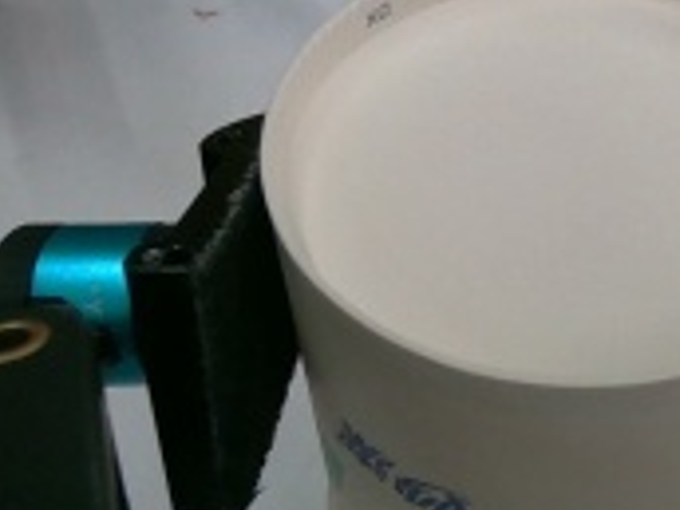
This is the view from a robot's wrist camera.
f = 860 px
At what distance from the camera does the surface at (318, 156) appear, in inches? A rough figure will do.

3 in.

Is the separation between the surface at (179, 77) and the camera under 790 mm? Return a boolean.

True

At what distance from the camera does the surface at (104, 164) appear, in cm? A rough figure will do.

32 cm.

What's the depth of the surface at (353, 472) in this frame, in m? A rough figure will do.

0.09 m.

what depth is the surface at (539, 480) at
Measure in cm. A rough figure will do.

7 cm.

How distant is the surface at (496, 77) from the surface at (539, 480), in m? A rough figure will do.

0.04 m.

